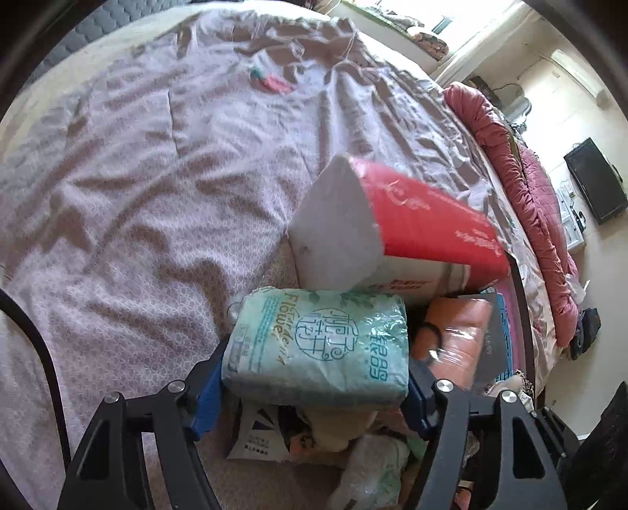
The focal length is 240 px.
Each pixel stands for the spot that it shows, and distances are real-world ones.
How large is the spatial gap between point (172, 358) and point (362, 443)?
10.9 centimetres

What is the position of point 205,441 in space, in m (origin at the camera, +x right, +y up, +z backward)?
(-0.055, -0.087, -0.094)

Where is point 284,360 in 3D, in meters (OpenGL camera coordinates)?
(-0.010, -0.032, -0.085)

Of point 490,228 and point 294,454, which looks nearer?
point 294,454

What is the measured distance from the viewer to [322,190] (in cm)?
13.4

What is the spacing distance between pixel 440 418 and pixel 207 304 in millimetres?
121

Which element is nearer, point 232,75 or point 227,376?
point 227,376

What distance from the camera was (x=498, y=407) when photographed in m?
0.056

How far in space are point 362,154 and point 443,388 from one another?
25.0 centimetres

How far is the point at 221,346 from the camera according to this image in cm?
9.8

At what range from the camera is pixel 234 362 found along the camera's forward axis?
0.085m

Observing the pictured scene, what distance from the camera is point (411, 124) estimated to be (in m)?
0.383

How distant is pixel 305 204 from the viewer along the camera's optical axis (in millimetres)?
153

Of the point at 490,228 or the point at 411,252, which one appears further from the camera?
the point at 490,228

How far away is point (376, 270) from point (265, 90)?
276 mm

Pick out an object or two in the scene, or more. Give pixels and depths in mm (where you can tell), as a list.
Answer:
- orange wrapped pack (459, 337): 118 mm
- dark screen (597, 181)
- pale green tissue pack (318, 345): 88 mm
- wrinkled mauve patterned sheet (157, 165): 134 mm
- rumpled pink quilt (526, 196)

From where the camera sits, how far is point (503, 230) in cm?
44.0

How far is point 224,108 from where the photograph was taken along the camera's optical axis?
18.6cm
